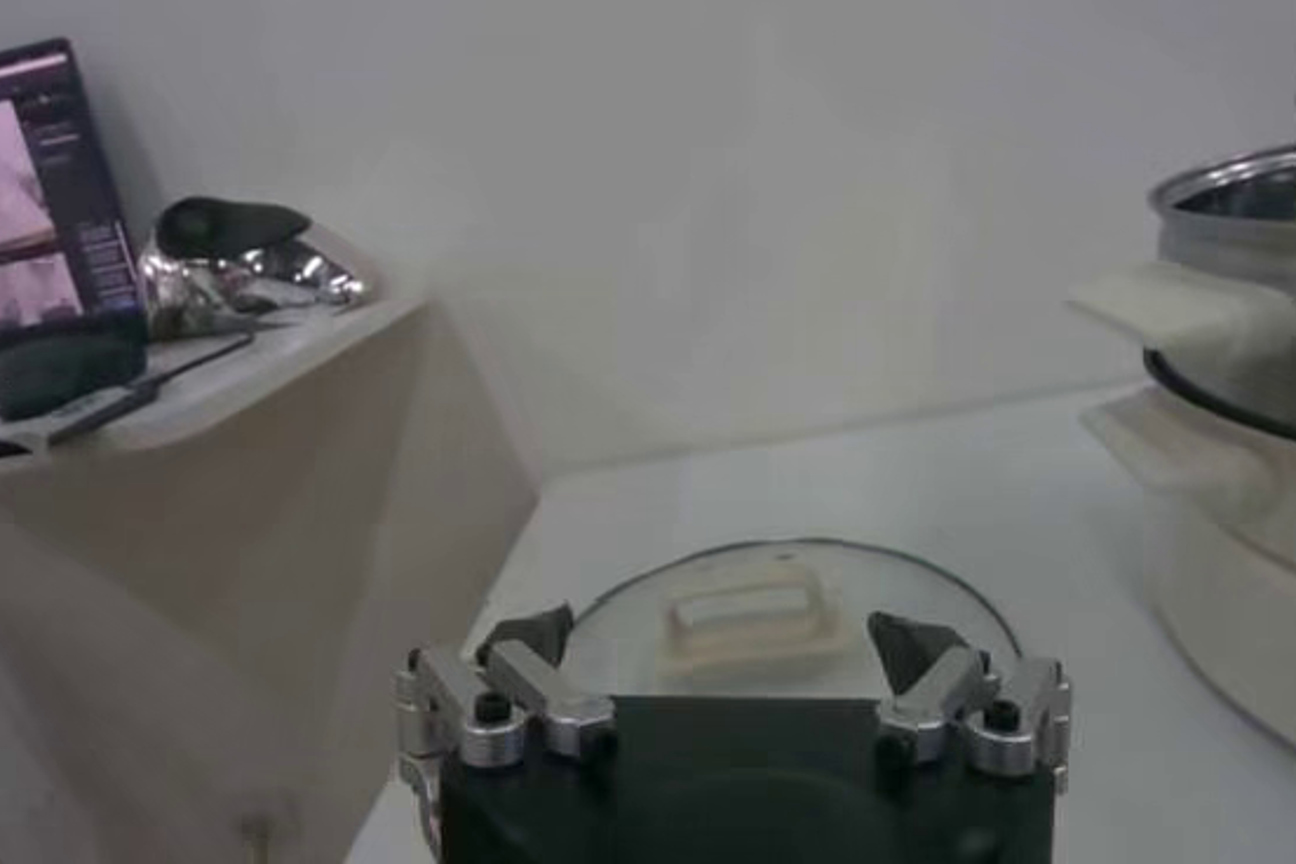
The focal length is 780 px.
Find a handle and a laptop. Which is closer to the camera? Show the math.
Handle: pixel (1191, 466), depth ~ 29.3 cm
Laptop: pixel (38, 259), depth ~ 69.4 cm
Comparison: 29.3 < 69.4
Closer: handle
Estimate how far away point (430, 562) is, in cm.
81.6
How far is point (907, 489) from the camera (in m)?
0.592
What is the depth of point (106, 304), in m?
0.694
